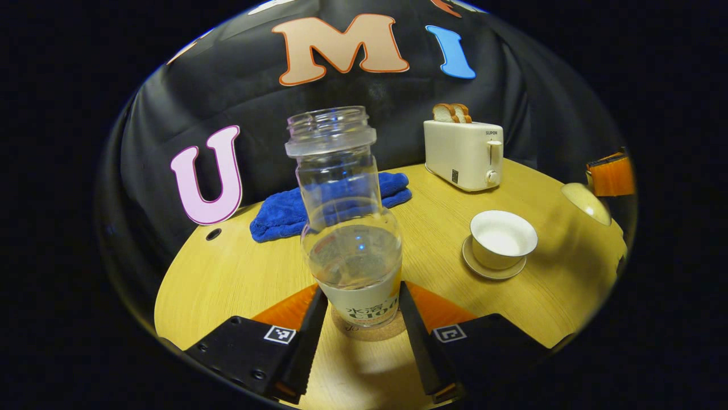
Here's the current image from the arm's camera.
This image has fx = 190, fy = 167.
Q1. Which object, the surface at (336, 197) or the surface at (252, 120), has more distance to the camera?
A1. the surface at (252, 120)

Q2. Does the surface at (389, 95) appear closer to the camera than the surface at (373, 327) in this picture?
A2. nope

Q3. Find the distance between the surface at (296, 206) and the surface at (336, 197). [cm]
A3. approximately 29 cm

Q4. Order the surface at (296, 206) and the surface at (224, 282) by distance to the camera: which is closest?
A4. the surface at (224, 282)

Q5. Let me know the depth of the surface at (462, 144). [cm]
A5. approximately 29 cm

